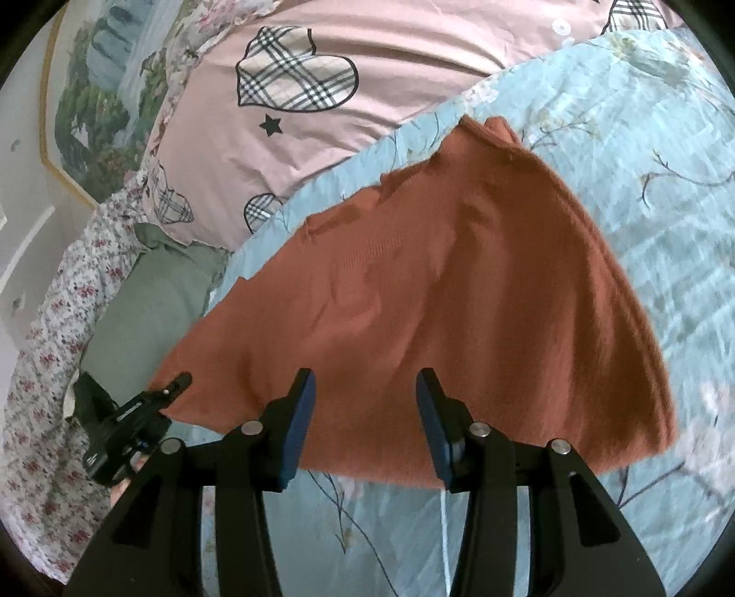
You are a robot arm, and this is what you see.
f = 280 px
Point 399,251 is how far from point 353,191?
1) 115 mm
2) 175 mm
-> 2
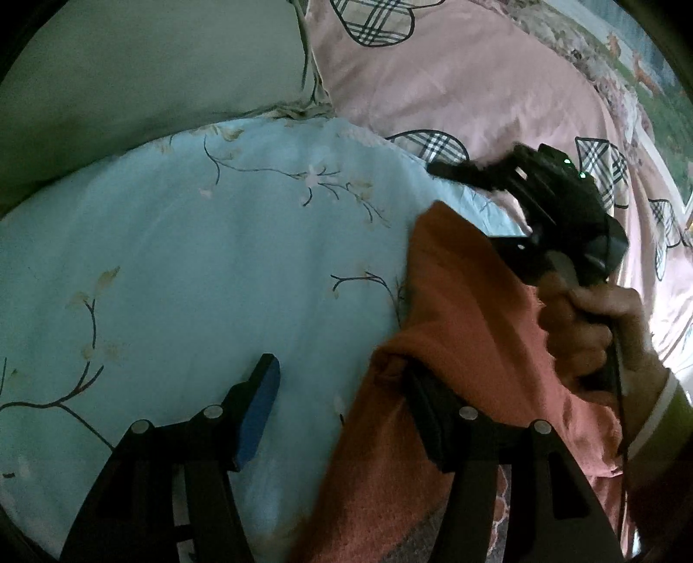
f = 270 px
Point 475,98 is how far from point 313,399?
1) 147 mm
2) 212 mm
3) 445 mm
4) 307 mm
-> 3
